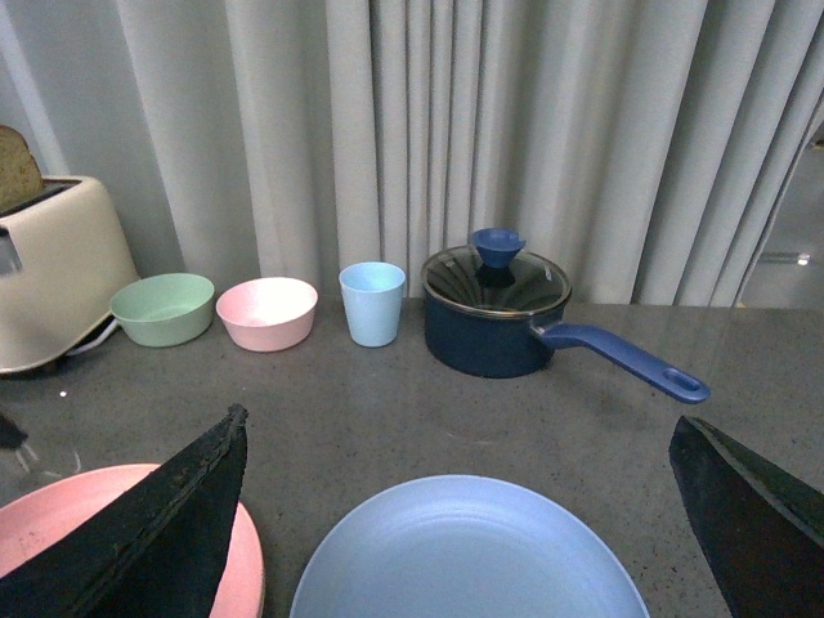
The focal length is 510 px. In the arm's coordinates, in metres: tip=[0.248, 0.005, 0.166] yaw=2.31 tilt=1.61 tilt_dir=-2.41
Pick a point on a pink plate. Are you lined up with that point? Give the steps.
Pink plate: at (44, 515)
Spot straight below the gripper: below the image
Offset right in the image ≈ -0.279 m
Offset up in the image ≈ 0.179 m
Image right, in the arm's axes = (cos(yaw), sin(yaw)) = (cos(2.31), sin(2.31)) = (-0.674, 0.739)
Image up, in the arm's axes = (-sin(yaw), cos(yaw)) = (-0.739, -0.674)
Move = offset right × image right + offset up × image up = -0.279 × (-0.674, 0.739) + 0.179 × (-0.739, -0.674) = (0.056, -0.327) m
New position = tip + move = (0.248, 0.005) + (0.056, -0.327) = (0.304, -0.322) m
Length of the move = √(0.056² + (-0.327)²) = 0.332 m
Lined up (within 0.02 m)? 0.332 ≥ 0.02, so no
